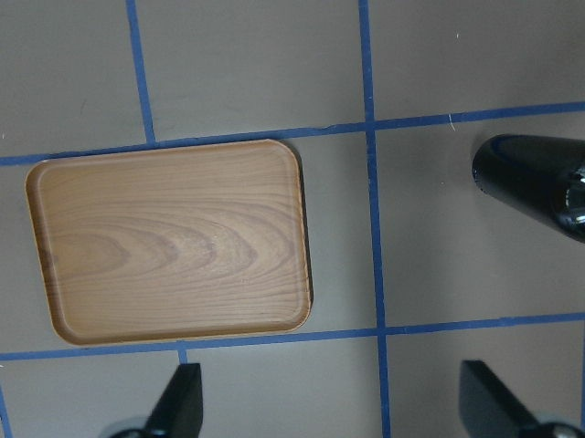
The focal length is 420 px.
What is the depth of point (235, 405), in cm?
52.8
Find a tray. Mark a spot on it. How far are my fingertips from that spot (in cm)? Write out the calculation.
Where the fingertips would meet: pixel (327, 371), depth ≈ 16.0 cm
Tray: pixel (169, 244), depth ≈ 49.1 cm
Ahead = object depth - fingertip depth = 49.1 - 16.0 = 33.1 cm
Right of the fingertips ≈ -15.9 cm
Down from the fingertips ≈ -2.8 cm
Total distance = sqrt(ahead^2 + right^2 + down^2) = sqrt(33.1^2 + (-15.9)^2 + (-2.8)^2) = 36.8 cm
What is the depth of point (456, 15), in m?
0.438
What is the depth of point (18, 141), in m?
0.476
